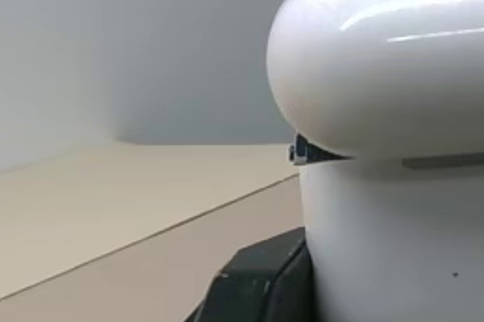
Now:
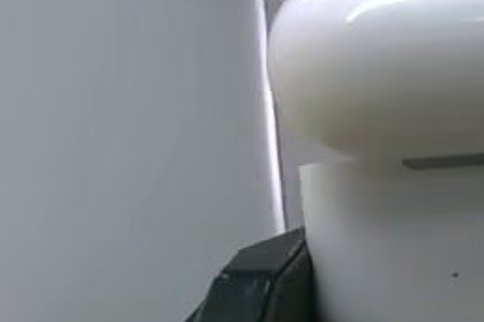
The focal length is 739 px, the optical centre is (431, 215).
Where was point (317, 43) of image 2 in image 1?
moved
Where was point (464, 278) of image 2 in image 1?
moved
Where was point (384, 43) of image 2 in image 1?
moved
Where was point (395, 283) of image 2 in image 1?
moved
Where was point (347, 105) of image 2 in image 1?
moved
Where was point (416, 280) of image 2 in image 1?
moved
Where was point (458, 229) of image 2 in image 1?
moved
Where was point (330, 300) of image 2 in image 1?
on the gripper
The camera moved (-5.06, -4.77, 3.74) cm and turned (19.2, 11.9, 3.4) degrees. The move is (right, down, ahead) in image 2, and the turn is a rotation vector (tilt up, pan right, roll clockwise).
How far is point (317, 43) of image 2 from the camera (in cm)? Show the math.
In image 1: it moved, so can't triangulate
Depth by eye ≈ 7.5 cm
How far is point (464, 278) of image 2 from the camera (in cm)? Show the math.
In image 1: it moved, so can't triangulate
Depth by eye ≈ 8.7 cm
